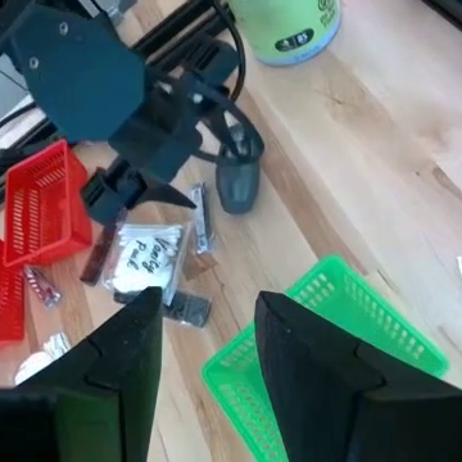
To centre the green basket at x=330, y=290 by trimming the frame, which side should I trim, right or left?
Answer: left
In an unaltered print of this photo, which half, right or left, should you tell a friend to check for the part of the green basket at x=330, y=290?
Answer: right
